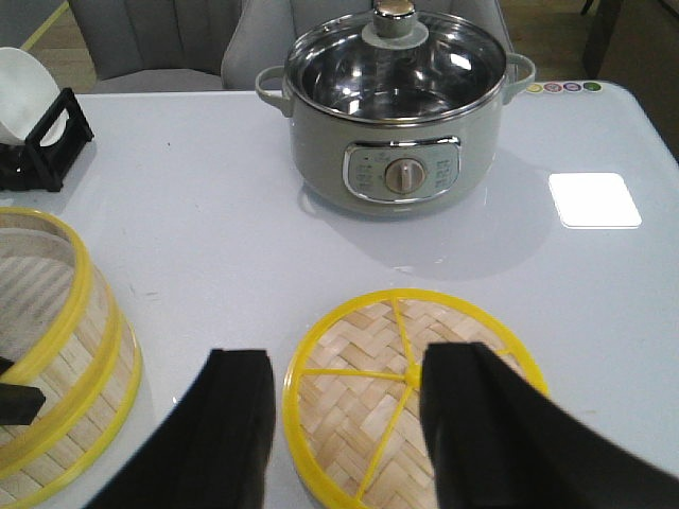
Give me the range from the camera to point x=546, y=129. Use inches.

28.4 in.

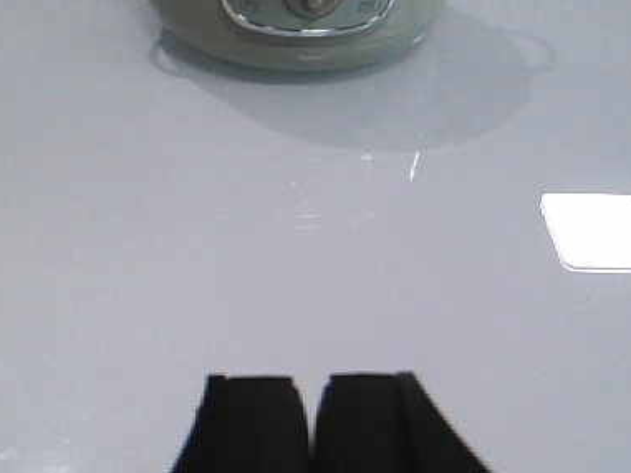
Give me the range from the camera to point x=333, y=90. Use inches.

24.1 in.

